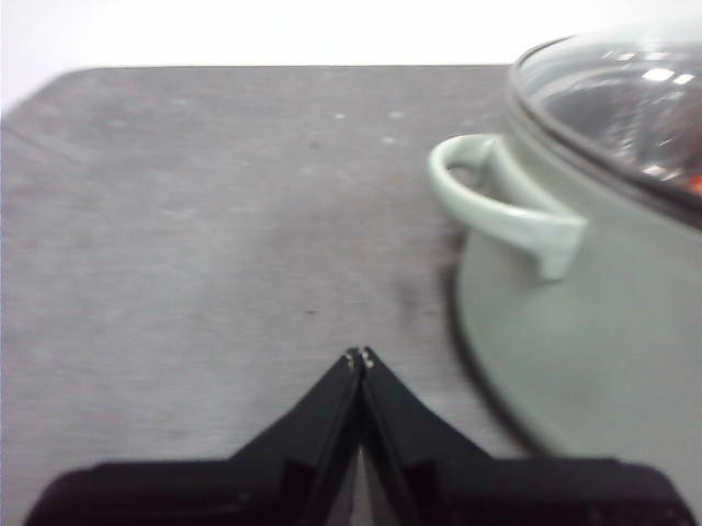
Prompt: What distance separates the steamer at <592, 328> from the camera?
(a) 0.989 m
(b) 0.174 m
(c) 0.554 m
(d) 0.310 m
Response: b

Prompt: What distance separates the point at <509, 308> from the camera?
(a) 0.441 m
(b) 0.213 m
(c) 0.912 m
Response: b

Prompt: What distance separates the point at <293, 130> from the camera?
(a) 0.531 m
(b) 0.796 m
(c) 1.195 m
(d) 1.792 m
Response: a

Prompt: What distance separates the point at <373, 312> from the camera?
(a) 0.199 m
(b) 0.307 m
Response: b

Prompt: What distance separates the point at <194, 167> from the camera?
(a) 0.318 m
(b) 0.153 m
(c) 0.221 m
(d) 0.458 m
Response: d

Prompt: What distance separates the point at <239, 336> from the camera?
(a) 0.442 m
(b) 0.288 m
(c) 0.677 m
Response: b

